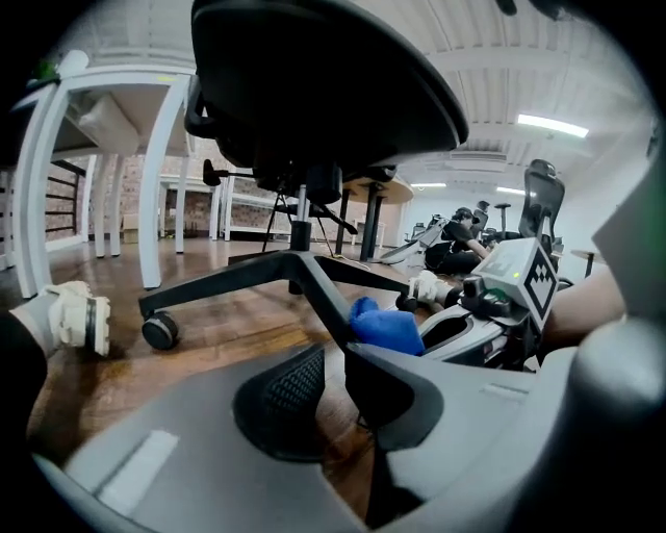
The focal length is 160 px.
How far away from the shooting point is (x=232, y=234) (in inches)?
88.43

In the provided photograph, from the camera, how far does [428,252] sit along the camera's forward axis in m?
1.444

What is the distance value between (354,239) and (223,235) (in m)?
3.309

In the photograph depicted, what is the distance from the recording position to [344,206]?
1.732 meters

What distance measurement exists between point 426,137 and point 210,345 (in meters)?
0.545

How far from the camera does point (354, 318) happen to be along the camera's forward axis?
0.160 meters

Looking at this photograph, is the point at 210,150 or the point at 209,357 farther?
the point at 210,150

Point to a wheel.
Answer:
(158,331)

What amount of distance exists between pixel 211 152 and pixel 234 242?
1648 mm

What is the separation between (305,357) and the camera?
88 mm

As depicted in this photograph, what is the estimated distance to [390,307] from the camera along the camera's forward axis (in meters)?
0.516

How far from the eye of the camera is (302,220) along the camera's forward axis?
1.169ft

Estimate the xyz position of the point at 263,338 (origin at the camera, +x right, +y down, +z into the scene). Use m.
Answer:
(-0.141, 0.150, 0.286)

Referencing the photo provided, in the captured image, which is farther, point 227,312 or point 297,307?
point 297,307

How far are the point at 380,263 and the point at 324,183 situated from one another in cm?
136.9

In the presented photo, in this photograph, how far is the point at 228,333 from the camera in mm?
274

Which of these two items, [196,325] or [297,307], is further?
[297,307]

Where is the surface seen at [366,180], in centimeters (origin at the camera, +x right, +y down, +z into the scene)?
(29.9, -75.6, 127.8)
